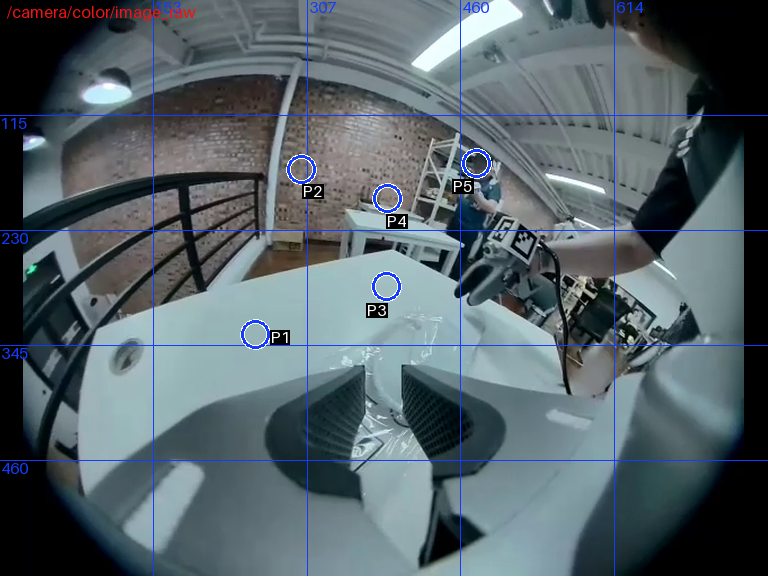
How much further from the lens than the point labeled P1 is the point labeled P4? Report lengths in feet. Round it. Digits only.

8

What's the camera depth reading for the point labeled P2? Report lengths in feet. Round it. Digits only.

6

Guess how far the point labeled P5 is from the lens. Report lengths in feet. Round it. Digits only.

4

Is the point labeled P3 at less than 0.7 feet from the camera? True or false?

false

